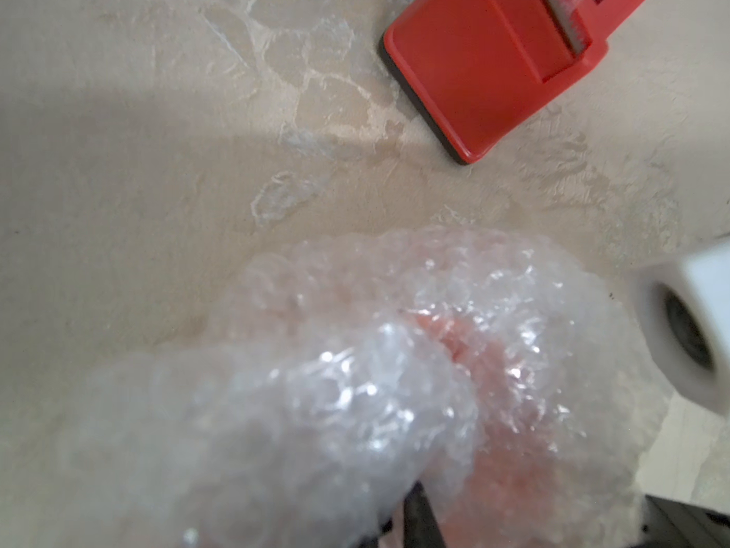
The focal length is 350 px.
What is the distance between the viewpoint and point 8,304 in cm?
10.1

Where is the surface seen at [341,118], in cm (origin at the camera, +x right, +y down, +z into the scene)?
(-0.8, -5.3, 12.8)

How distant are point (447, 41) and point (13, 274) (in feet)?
0.473

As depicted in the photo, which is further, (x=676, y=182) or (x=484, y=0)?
(x=676, y=182)

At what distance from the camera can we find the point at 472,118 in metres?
0.131

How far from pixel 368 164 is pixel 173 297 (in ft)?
0.254

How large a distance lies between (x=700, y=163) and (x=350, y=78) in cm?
25.5

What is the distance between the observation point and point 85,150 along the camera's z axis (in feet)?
0.342

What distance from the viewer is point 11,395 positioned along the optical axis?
102mm

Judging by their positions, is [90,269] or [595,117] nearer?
[90,269]

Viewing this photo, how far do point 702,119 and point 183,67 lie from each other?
30.8 centimetres

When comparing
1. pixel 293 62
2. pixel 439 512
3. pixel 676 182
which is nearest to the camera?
pixel 439 512

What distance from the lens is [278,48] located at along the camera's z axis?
12.0 cm

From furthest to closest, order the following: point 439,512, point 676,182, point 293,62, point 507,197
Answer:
1. point 676,182
2. point 507,197
3. point 293,62
4. point 439,512

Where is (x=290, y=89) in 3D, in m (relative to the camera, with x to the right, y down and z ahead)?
(-0.025, -0.059, 0.122)

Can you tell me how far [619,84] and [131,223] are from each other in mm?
240

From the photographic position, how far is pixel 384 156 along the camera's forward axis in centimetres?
13.5

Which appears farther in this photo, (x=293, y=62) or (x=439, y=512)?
(x=293, y=62)

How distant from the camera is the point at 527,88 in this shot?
115mm

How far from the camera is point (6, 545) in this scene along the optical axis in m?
0.104

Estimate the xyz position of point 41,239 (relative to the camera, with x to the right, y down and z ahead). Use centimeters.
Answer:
(-8.6, -0.9, 10.2)

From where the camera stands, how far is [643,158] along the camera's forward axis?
196mm

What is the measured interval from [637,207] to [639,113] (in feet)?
0.170
